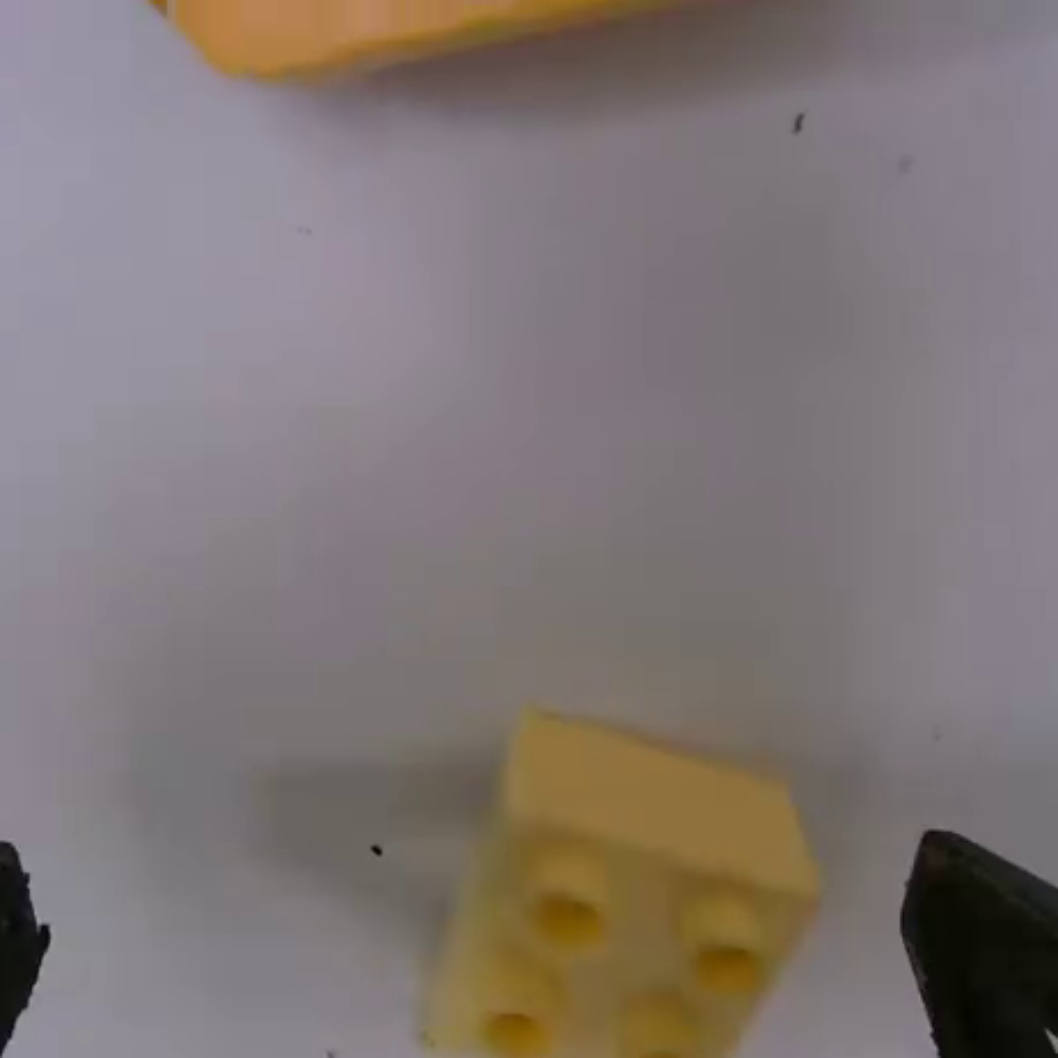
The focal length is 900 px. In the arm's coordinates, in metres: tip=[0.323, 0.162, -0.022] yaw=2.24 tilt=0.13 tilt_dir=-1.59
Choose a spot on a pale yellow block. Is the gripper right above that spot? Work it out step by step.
Pale yellow block: pixel (626, 914)
Going straight down, the gripper lands at: (469, 889)
Offset right in the picture ≈ 0.015 m
Offset up in the picture ≈ 0.002 m
Picture right, in the arm's axes = (cos(yaw), sin(yaw)) = (cos(2.24), sin(2.24)) = (-0.620, 0.784)
Picture up, in the arm's axes = (-sin(yaw), cos(yaw)) = (-0.784, -0.620)
Move = offset right × picture right + offset up × picture up = 0.015 × (-0.620, 0.784) + 0.002 × (-0.784, -0.620) = (-0.011, 0.011) m
New position = tip + move = (0.323, 0.162) + (-0.011, 0.011) = (0.312, 0.173) m
Length of the move = √((-0.011)² + 0.011²) = 0.016 m
Lined up (within 0.02 m)? 0.016 < 0.02, so yes
